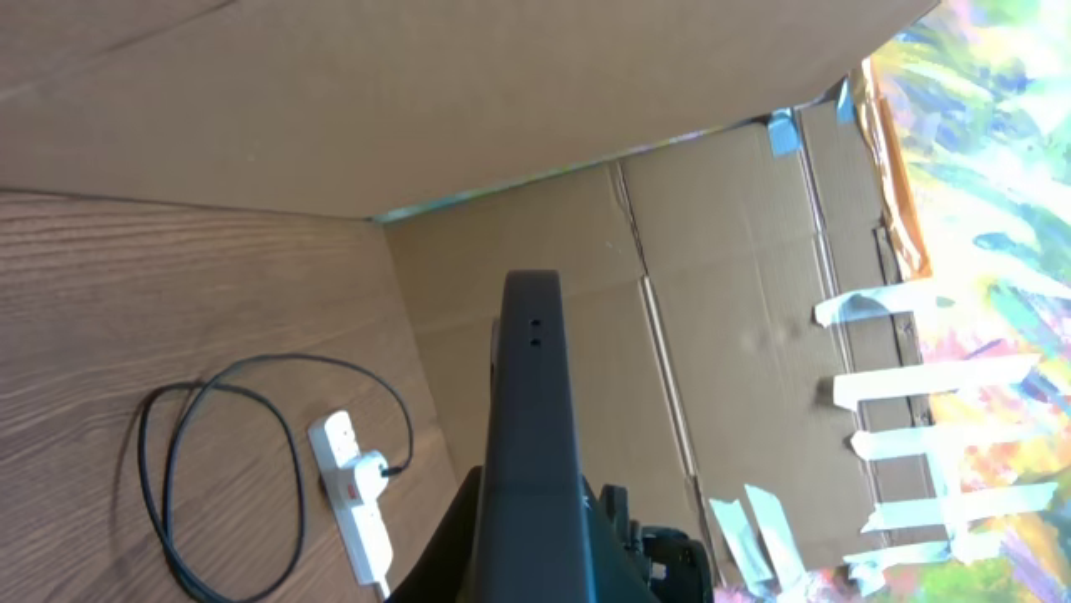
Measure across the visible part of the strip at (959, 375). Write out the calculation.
Actual size ≈ 32.1 cm
Edge pixels: (835, 395), (1035, 364)
Apparent size = √((1035 − 835)² + (395 − 364)²) = 202 px
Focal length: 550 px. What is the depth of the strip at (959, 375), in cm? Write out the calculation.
Distance = focal length × actual size ÷ apparent size = 550 × 32.1 ÷ 202 = 87.4 cm
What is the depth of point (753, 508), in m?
0.987
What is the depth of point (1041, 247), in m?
0.873
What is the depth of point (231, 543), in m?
0.479
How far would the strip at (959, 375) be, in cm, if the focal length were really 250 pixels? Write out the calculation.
Distance = focal length × actual size ÷ apparent size = 250 × 32.1 ÷ 202 = 39.7 cm
